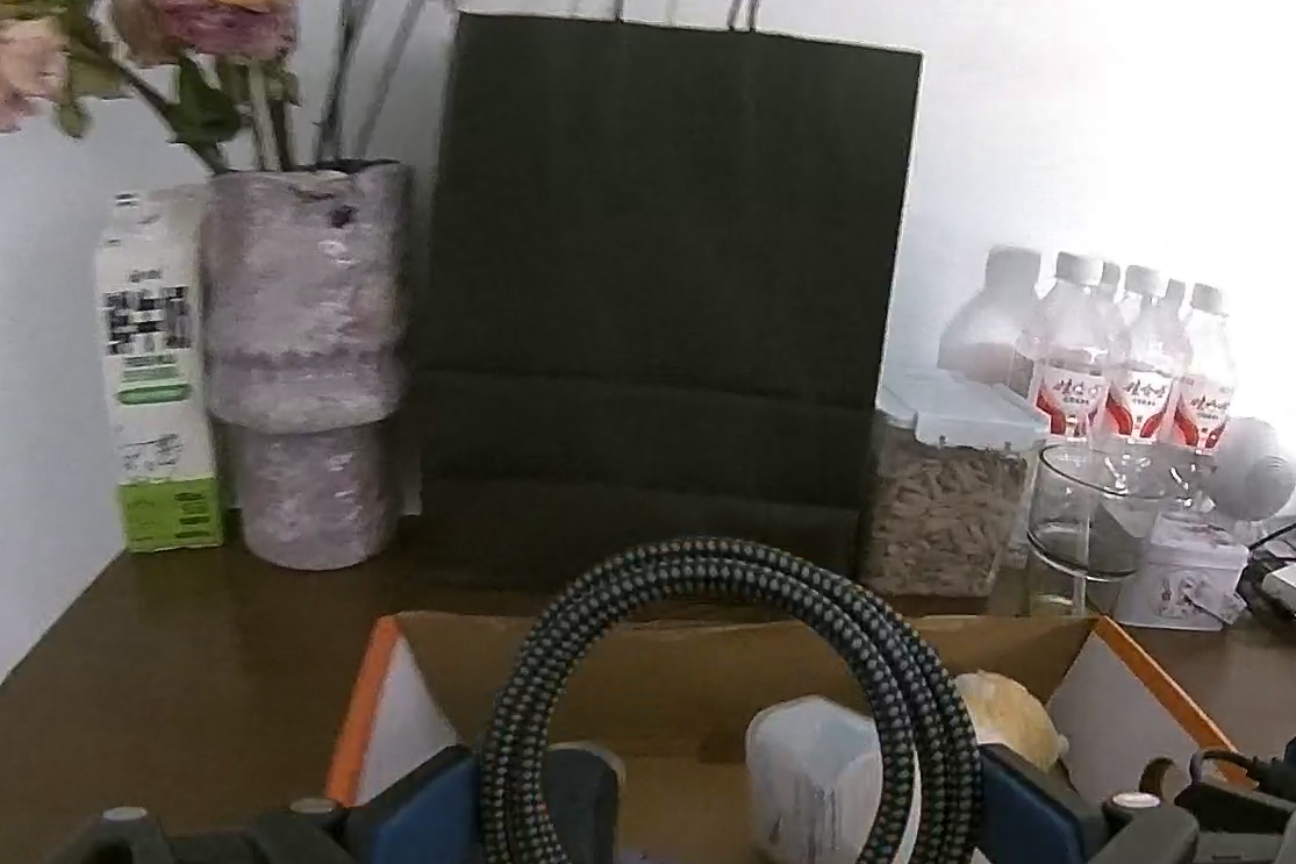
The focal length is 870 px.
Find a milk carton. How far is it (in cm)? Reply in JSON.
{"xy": [155, 371], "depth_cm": 44.4}
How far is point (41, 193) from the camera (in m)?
0.46
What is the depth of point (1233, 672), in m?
0.50
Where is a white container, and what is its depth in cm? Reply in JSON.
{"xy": [817, 801], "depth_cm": 28.5}
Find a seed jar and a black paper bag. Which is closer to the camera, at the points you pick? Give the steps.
Seed jar: at (945, 511), depth ≈ 52.3 cm
Black paper bag: at (666, 290), depth ≈ 45.0 cm
Depths: 45.0 < 52.3
Answer: black paper bag
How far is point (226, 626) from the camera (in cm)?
43.0
